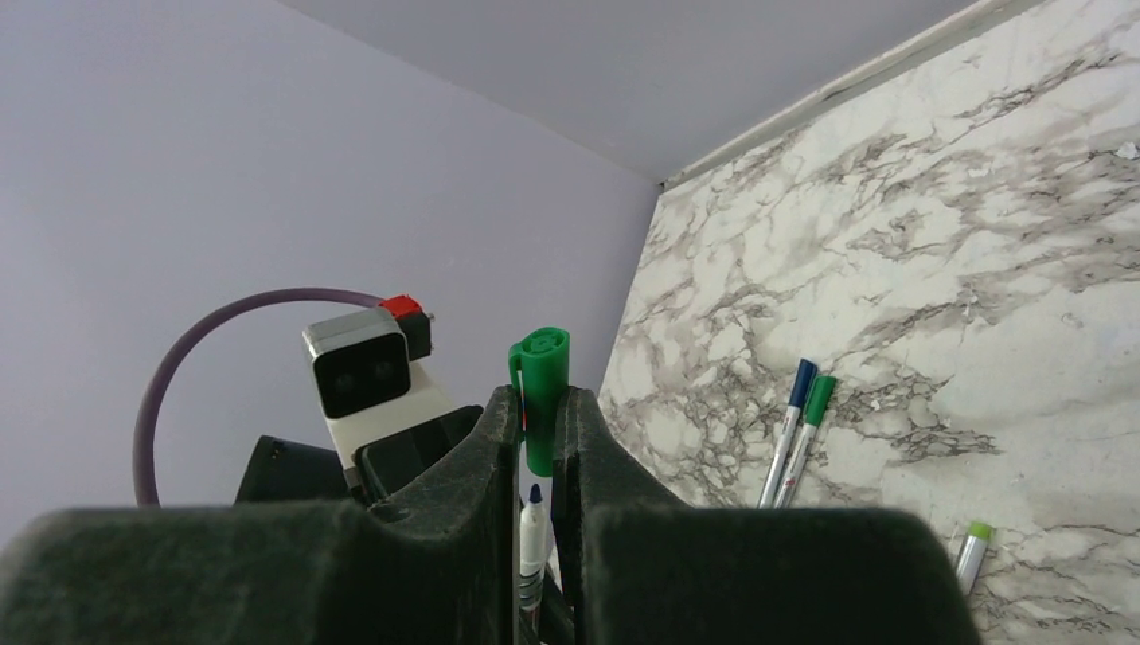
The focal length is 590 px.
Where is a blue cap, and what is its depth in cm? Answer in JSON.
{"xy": [805, 372], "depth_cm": 47.2}
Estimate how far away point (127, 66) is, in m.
0.673
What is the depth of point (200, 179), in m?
0.696
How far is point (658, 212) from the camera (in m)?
0.875
